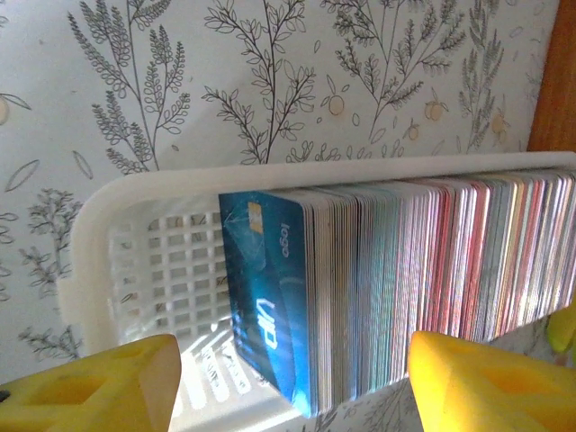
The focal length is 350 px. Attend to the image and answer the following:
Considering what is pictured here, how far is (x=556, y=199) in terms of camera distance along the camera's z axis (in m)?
0.177

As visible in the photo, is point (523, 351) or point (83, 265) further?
point (523, 351)

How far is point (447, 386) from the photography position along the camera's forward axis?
72 millimetres

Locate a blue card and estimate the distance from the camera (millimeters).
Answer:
(271, 288), 130 millimeters

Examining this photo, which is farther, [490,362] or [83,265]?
[83,265]

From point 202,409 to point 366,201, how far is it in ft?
0.341

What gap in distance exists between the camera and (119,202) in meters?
0.097

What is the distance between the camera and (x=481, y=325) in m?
0.171

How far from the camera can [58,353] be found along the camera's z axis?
0.136 metres

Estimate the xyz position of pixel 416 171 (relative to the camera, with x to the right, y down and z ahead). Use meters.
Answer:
(0.052, -0.018, 0.146)

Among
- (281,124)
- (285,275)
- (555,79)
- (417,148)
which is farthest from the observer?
(555,79)

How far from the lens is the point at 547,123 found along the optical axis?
0.786 ft

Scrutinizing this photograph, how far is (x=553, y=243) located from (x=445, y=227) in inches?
3.65

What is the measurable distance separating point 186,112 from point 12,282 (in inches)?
3.46

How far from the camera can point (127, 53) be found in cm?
12.4

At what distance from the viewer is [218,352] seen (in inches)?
6.62

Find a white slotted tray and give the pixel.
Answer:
[144, 261]

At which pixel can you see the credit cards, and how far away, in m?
[405,270], 0.134 m

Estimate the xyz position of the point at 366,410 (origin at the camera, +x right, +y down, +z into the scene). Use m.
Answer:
(0.051, 0.131, 0.235)

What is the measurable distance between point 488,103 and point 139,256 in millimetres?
219
